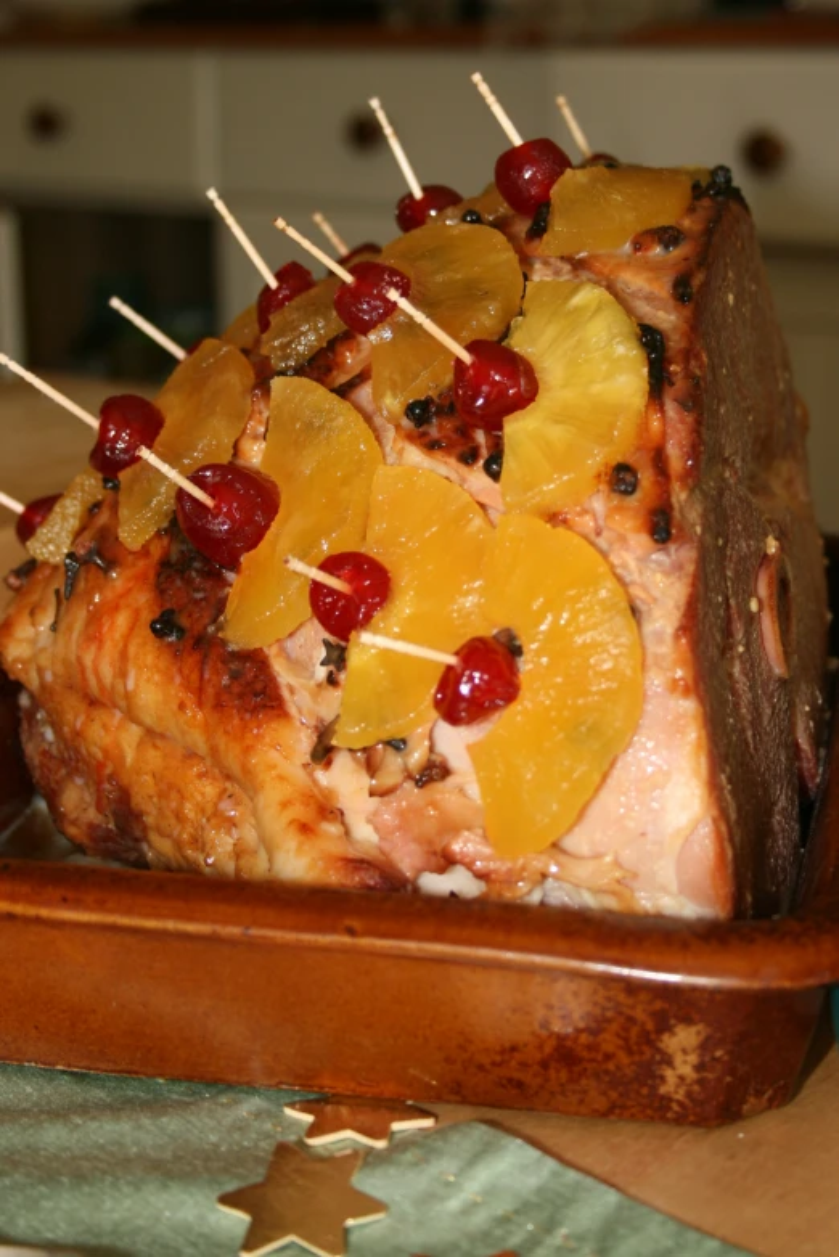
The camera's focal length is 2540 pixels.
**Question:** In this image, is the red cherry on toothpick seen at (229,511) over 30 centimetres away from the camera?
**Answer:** yep

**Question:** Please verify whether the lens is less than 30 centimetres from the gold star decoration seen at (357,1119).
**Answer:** nope

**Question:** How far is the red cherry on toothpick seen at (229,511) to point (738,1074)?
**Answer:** 18.3 centimetres

